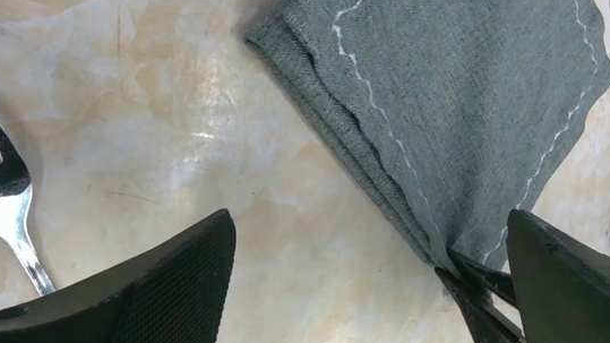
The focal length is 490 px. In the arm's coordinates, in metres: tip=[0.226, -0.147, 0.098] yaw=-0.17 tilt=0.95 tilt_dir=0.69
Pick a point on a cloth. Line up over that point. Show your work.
Cloth: at (428, 43)
Where the gripper would land: (238, 173)
Gap right in the picture ≈ 0.112 m
Gap up in the picture ≈ 0.057 m
Picture right, in the arm's axes = (cos(yaw), sin(yaw)) = (cos(-0.17), sin(-0.17)) = (0.986, -0.169)
Picture up, in the arm's axes = (-sin(yaw), cos(yaw)) = (0.169, 0.986)
Move = gap right * picture right + gap up * picture up = 0.112 * (0.986, -0.169) + 0.057 * (0.169, 0.986) = (0.120, 0.037) m
Goal = tip + move = (0.226, -0.147) + (0.120, 0.037) = (0.346, -0.110) m
Distance to move = sqrt(0.120^2 + 0.037^2) = 0.126 m
Lined up before moving (within 0.02 m)? 0.126 >= 0.02, so no
